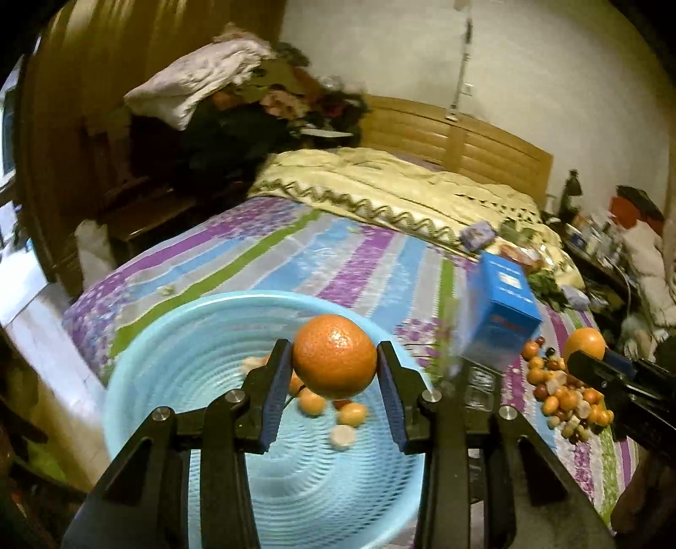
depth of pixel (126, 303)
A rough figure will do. approximately 38 cm
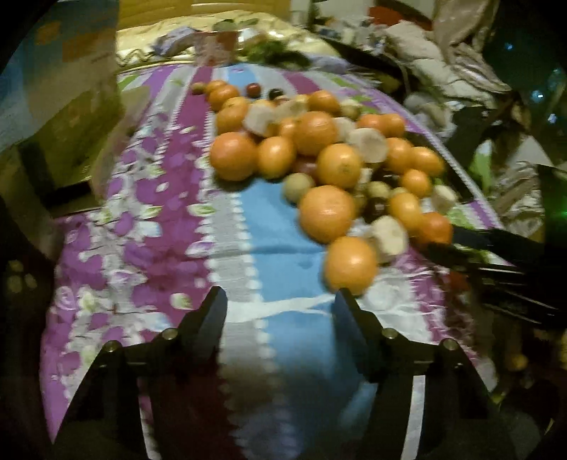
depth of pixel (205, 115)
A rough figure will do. approximately 24 cm
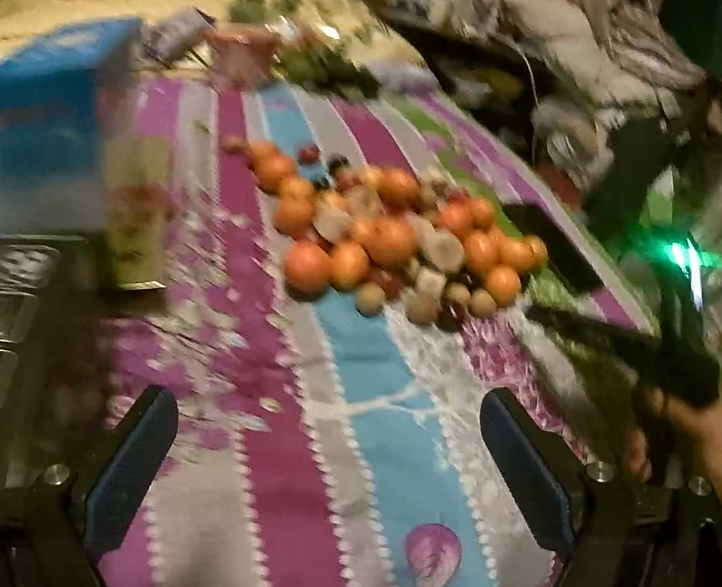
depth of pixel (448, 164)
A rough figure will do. approximately 54 cm
